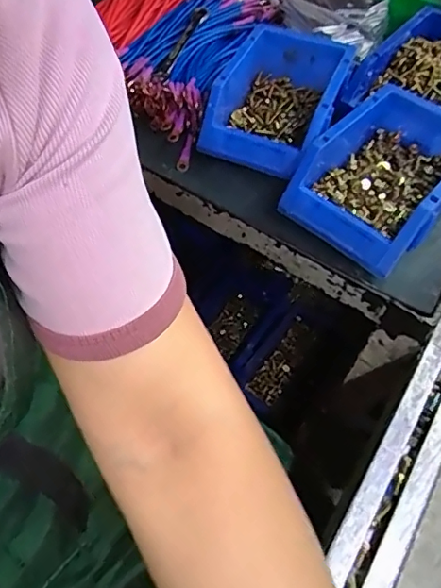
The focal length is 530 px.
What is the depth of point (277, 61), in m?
0.499
